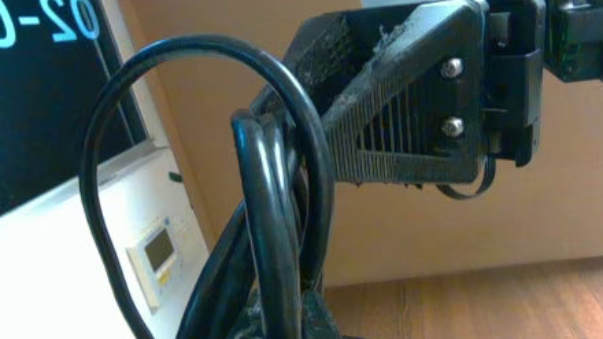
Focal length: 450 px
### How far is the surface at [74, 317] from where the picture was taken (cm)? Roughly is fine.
62 cm

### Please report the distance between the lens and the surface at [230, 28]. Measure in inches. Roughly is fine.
33 in

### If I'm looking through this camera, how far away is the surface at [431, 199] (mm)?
850 mm

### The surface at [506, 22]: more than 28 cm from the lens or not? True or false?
False

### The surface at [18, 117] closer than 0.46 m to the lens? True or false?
False

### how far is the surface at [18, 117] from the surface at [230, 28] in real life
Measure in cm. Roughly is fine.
39 cm

